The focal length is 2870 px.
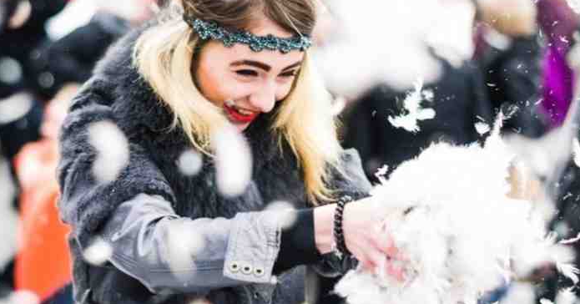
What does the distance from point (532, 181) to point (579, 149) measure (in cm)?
419

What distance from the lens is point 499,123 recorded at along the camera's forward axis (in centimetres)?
901

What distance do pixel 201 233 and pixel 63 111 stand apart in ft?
17.2

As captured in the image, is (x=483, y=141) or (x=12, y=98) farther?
(x=12, y=98)

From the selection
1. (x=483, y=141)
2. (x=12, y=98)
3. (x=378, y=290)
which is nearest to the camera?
(x=378, y=290)

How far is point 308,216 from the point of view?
460 centimetres

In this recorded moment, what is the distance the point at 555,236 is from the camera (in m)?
5.59

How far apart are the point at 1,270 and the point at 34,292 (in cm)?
493

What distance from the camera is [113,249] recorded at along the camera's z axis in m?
4.78

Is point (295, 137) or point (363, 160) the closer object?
point (295, 137)

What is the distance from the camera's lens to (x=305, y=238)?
15.0 feet

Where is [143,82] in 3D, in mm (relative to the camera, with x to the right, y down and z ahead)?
(-259, -124, 5103)

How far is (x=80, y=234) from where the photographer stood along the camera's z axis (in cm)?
489

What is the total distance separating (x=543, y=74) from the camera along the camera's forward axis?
33.1 ft

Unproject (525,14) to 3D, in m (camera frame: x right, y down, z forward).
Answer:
(0.81, -0.47, 9.92)

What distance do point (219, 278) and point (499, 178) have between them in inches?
18.9

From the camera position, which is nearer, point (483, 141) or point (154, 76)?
point (154, 76)

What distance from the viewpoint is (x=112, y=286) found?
5.07 metres

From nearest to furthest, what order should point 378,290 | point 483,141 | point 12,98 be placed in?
point 378,290 → point 483,141 → point 12,98

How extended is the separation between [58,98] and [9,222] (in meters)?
6.48

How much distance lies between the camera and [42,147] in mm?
10403

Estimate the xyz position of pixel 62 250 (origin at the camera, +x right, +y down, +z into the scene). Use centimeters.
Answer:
(-77, 33, 971)

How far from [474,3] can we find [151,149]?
519 centimetres
